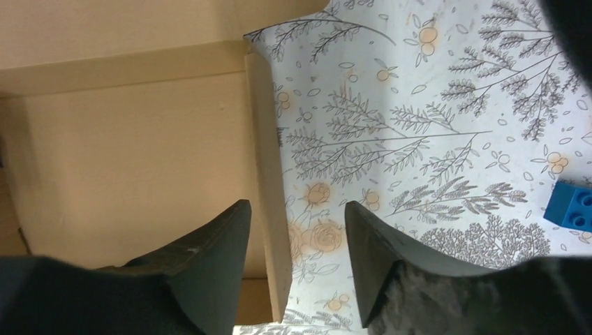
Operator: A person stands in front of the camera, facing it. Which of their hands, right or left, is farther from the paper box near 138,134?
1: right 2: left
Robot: 2
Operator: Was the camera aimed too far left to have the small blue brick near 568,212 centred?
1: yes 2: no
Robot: 1
